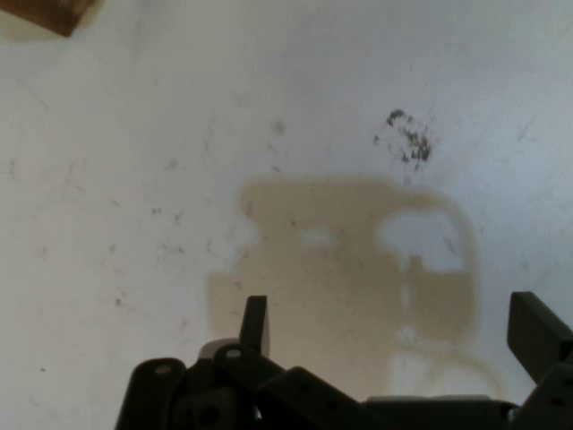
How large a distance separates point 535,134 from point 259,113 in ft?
0.544

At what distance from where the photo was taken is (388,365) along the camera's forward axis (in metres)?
0.345

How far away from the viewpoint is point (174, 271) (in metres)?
0.368

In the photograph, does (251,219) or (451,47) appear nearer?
(451,47)

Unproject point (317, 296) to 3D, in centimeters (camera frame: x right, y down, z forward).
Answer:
(2.0, 5.3, 35.0)

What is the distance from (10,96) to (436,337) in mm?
329

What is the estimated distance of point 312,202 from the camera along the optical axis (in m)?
0.346

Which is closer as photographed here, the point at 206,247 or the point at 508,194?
the point at 508,194

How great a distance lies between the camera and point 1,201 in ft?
1.273

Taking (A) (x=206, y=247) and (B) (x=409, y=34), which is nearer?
(B) (x=409, y=34)

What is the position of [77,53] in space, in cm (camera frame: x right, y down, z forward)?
(-14.1, -10.9, 36.8)

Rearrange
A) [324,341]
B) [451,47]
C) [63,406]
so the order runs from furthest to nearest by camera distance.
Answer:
[63,406], [324,341], [451,47]

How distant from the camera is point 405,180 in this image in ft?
1.093

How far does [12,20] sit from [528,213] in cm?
36.1

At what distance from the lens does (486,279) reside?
0.329 metres

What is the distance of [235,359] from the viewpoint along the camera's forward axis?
0.125m

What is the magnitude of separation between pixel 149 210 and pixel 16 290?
0.389ft

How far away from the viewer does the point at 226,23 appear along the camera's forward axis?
1.137 ft

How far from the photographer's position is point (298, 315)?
35.3 cm

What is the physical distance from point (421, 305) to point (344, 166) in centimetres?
9.9

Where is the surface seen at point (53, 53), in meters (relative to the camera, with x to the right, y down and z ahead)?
(-0.159, -0.110, 0.371)

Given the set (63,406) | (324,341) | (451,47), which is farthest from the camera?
(63,406)

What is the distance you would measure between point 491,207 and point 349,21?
0.463ft
